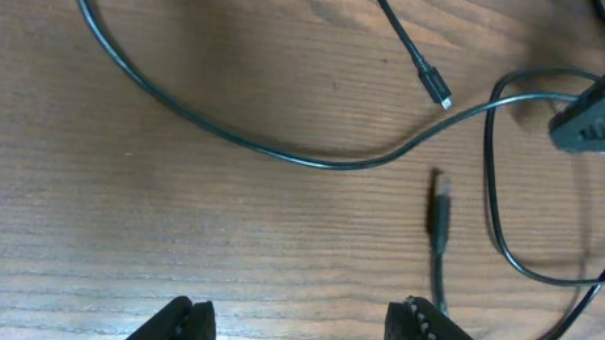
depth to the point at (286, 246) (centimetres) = 23
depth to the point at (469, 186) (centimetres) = 27
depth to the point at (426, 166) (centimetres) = 26
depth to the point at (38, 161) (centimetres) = 19
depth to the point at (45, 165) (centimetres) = 19
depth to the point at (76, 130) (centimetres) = 20
